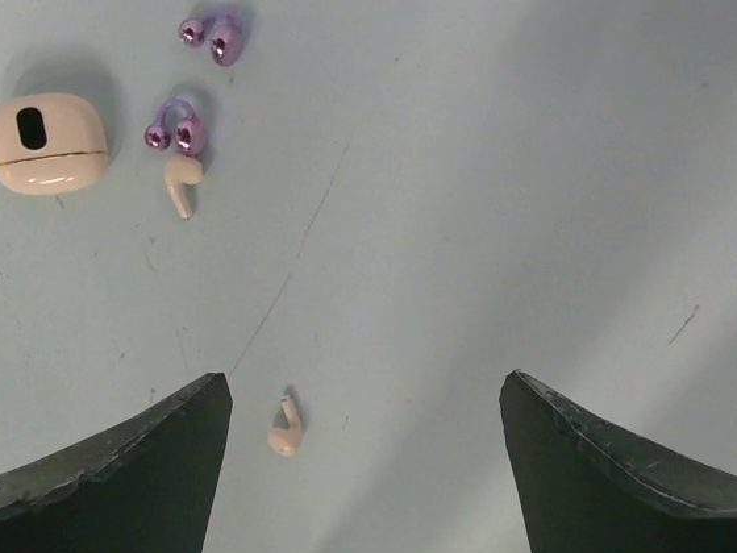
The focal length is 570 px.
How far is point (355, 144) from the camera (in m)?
0.285
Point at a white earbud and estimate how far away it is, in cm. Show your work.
Position in the image: (182, 167)
Opposite edges: (175, 204), (187, 157)
Size in the image = √((187 - 175)² + (204 - 157)²) = 49 px
Physical size ≈ 2.4 cm
Depth = focal length × physical size / size in the image = 570 × 2.4 / 49 = 27.9 cm
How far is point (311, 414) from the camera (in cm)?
31.1
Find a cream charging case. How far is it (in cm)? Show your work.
Position in the image: (46, 137)
Opposite edges: (36, 95), (56, 193)
Size in the image = √((56 - 36)² + (193 - 95)²) = 100 px
Physical size ≈ 4.4 cm
Depth = focal length × physical size / size in the image = 570 × 4.4 / 100 = 25.1 cm
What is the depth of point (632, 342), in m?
0.307
